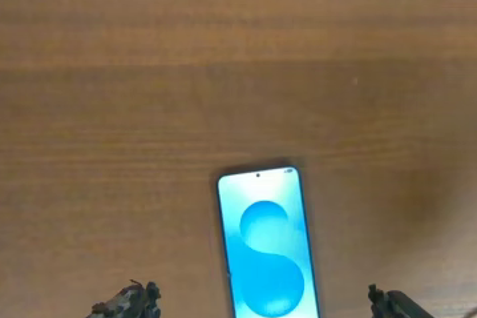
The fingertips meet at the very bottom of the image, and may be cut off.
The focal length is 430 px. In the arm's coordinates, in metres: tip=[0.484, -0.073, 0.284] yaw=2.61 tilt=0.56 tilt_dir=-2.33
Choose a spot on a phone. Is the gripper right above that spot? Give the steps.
Phone: pixel (262, 205)
Spot straight below the gripper: (225, 225)
Offset right in the image ≈ 0.032 m
Offset up in the image ≈ 0.018 m
Image right, in the arm's axes = (cos(yaw), sin(yaw)) = (cos(2.61), sin(2.61)) = (-0.862, 0.507)
Image up, in the arm's axes = (-sin(yaw), cos(yaw)) = (-0.507, -0.862)
Move = offset right × image right + offset up × image up = 0.032 × (-0.862, 0.507) + 0.018 × (-0.507, -0.862) = (-0.037, 0.001) m
Target = tip + move = (0.484, -0.073) + (-0.037, 0.001) = (0.447, -0.072) m
Length of the move = √((-0.037)² + 0.001²) = 0.037 m
Lined up (within 0.02 m)? 0.037 ≥ 0.02, so no
